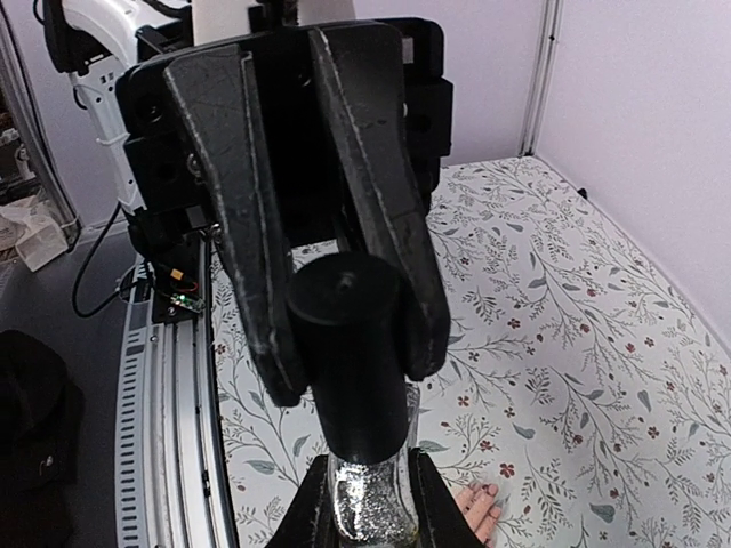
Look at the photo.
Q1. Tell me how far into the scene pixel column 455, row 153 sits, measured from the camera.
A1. approx. 81.9 cm

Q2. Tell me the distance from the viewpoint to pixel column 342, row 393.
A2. approx. 5.3 cm

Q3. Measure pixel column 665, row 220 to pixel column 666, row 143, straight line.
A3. approx. 13.4 cm

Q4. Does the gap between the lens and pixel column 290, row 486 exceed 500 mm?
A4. no

